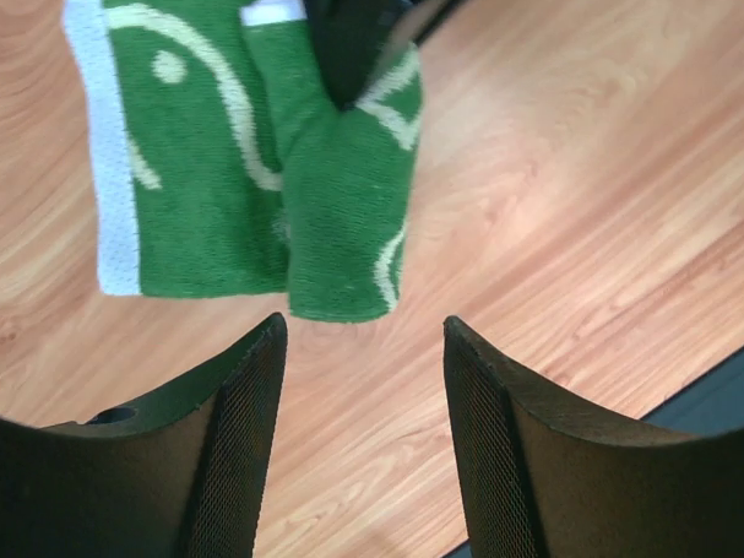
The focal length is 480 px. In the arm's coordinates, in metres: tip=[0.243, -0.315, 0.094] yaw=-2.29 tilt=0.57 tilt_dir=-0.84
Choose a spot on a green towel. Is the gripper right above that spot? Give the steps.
Green towel: pixel (238, 187)
Where the gripper would land: (355, 286)
Offset right in the image ≈ -0.048 m
Offset up in the image ≈ 0.036 m
Image right, in the arm's axes = (cos(yaw), sin(yaw)) = (cos(-2.29), sin(-2.29)) = (-0.659, -0.752)
Image up, in the arm's axes = (-sin(yaw), cos(yaw)) = (0.752, -0.659)
Move = offset right × image right + offset up × image up = -0.048 × (-0.659, -0.752) + 0.036 × (0.752, -0.659) = (0.059, 0.012) m
New position = tip + move = (0.243, -0.315) + (0.059, 0.012) = (0.302, -0.303) m
Length of the move = √(0.059² + 0.012²) = 0.060 m
Lined up (within 0.02 m)? 0.060 ≥ 0.02, so no
